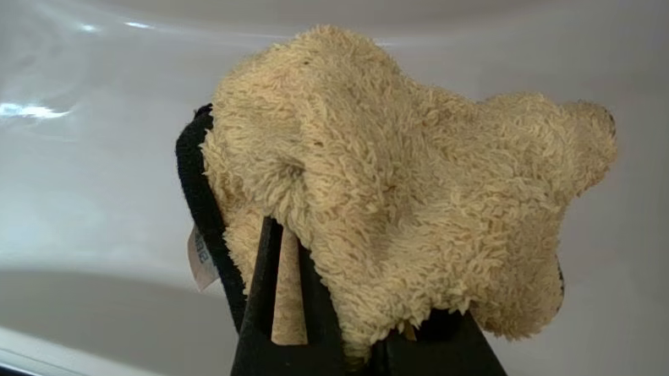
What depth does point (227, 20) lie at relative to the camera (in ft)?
1.48

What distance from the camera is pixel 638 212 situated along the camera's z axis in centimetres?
32.0

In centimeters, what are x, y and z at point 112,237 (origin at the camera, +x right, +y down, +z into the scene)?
(-20.8, 4.6, 49.3)

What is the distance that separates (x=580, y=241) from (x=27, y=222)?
46.8cm

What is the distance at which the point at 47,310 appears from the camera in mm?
433

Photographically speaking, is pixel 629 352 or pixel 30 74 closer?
pixel 629 352

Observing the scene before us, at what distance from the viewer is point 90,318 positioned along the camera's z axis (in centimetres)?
42.7

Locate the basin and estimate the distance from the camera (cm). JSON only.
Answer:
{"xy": [5, 142], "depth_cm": 49.5}

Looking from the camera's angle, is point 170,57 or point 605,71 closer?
point 605,71

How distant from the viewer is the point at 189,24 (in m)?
0.47

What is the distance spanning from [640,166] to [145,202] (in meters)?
0.39

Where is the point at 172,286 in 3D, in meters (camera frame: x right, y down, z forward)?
(-0.143, 0.087, 0.470)

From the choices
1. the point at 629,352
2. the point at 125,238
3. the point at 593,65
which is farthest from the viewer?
the point at 125,238

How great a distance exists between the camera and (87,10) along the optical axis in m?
0.49

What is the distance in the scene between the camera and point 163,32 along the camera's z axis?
49.2 cm

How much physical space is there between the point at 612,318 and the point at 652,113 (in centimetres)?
11.9

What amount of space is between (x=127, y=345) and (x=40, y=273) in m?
0.15

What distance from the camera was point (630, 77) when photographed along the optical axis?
0.33m

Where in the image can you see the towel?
(403, 184)
